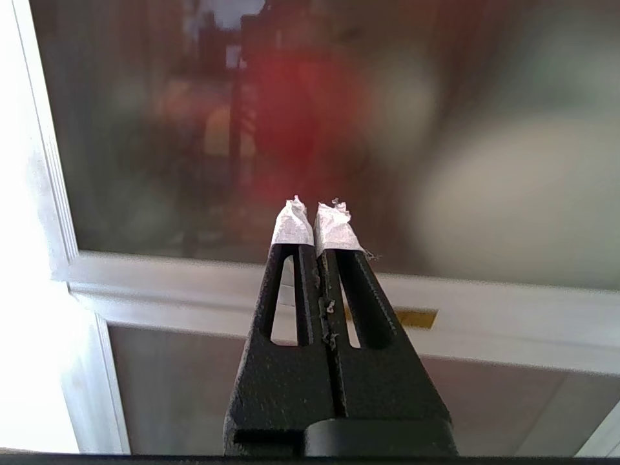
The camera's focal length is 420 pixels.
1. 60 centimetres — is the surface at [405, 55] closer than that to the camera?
Yes
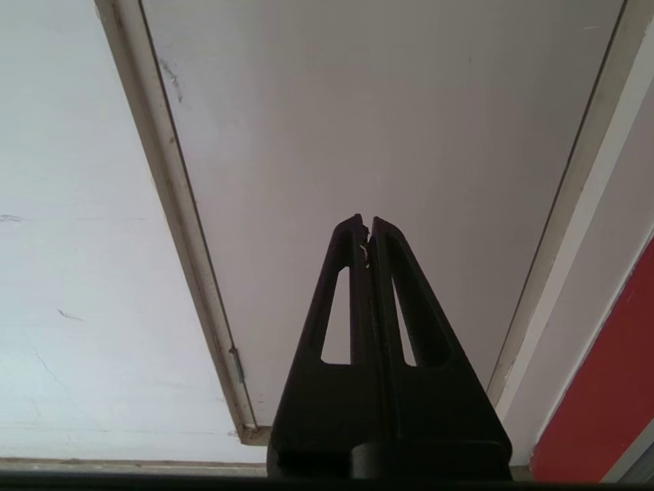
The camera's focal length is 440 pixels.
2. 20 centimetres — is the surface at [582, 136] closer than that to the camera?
No
